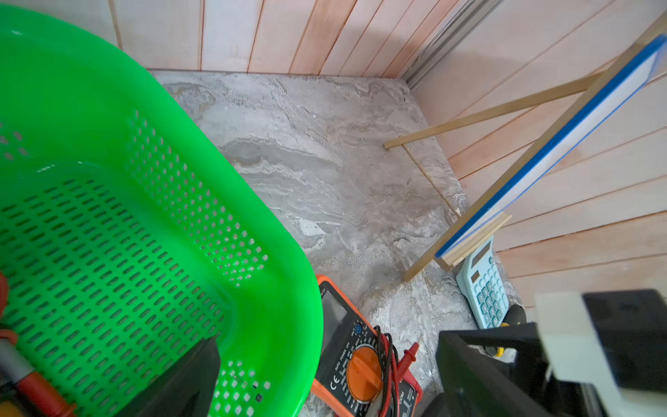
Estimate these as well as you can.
**How much should the hand move in the plane perpendicular to the gripper's axis to point right at the multimeter at <348, 375>?**
Right: 1.9 centimeters, down: 13.0 centimeters

**Please say whether the basket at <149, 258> lies to the right of the robot's hand. True or false?**
False

**What is the remaining forward travel for the fingers to reach the basket?**
Approx. 9.4 centimeters

